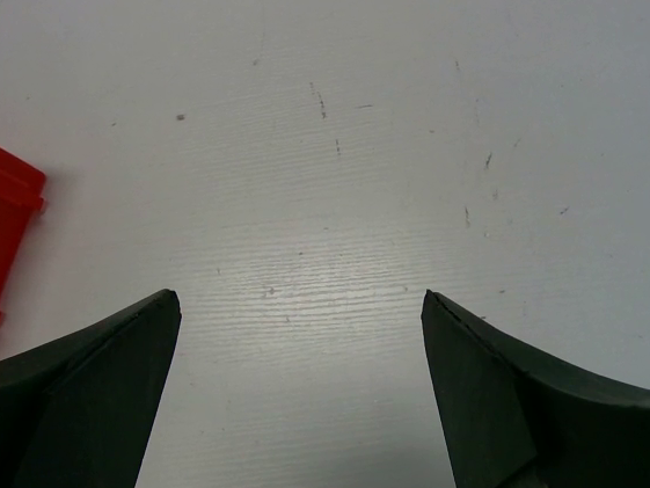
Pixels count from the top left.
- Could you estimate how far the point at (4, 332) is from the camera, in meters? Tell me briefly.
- The estimated depth of the point at (4, 332) from the camera is 0.326 meters.
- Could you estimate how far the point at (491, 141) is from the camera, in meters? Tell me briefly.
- The estimated depth of the point at (491, 141) from the camera is 0.325 meters.
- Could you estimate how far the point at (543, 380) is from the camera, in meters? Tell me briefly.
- The estimated depth of the point at (543, 380) from the camera is 0.077 meters.
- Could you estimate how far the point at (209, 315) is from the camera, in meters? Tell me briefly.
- The estimated depth of the point at (209, 315) from the camera is 0.313 meters.
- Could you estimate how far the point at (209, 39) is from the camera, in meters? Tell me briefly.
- The estimated depth of the point at (209, 39) from the camera is 0.374 meters.
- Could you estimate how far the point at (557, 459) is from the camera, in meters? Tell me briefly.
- The estimated depth of the point at (557, 459) from the camera is 0.067 meters.
